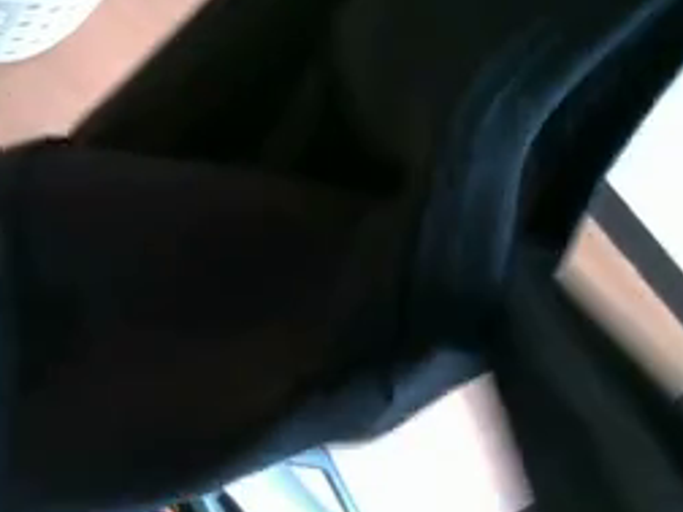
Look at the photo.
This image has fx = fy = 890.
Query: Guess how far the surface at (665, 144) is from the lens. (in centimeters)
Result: Its depth is about 151.6 cm.
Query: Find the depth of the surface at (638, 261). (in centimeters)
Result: 168.5 cm or so.
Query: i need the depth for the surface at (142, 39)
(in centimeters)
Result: Roughly 135.1 cm from the viewpoint.
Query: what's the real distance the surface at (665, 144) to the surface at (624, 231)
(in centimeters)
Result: Looks like 19.4 cm.
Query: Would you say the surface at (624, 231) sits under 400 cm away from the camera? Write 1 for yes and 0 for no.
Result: 1
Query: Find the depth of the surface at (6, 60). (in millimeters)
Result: Estimated at 1215 mm.
